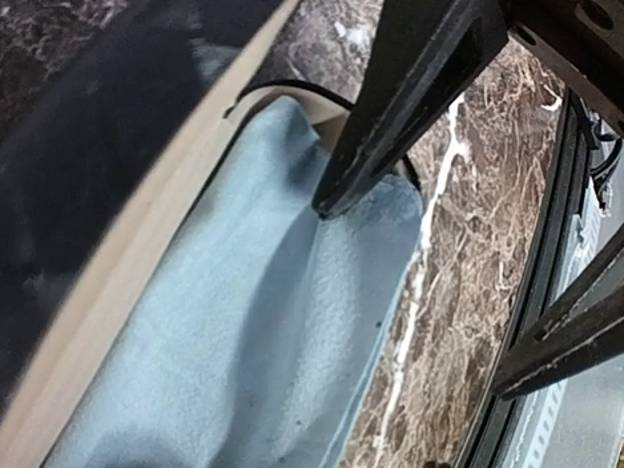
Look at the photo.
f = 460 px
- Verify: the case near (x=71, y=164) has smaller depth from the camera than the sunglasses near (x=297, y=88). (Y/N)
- Y.
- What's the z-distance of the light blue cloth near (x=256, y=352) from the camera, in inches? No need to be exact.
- 4 inches.
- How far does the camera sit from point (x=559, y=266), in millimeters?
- 293 millimeters.
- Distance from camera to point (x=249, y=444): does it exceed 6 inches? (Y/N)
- N.
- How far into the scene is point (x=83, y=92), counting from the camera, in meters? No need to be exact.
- 0.10 meters.
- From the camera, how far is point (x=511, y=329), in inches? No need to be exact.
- 9 inches.
